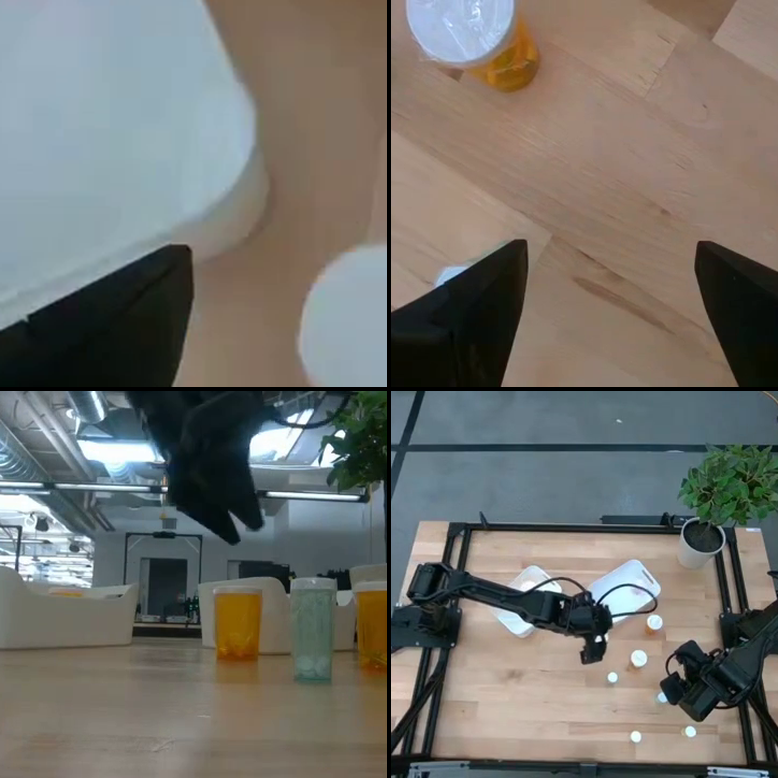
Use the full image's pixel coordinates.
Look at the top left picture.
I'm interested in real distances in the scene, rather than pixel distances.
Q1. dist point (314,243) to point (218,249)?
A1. The Euclidean distance from point (314,243) to point (218,249) measures 3.5 centimeters.

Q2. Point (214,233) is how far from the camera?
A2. Relative to the camera, point (214,233) sits at a depth of 19.6 centimeters.

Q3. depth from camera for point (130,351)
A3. The distance between the lens and point (130,351) is 8.8 centimeters.

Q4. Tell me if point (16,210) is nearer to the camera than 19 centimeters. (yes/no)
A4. no

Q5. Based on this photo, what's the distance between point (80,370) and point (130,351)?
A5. The vector from point (80,370) to point (130,351) has a length of 1.2 centimeters.

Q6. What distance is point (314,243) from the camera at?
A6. The distance from the camera to point (314,243) comes out to 22.5 centimeters.

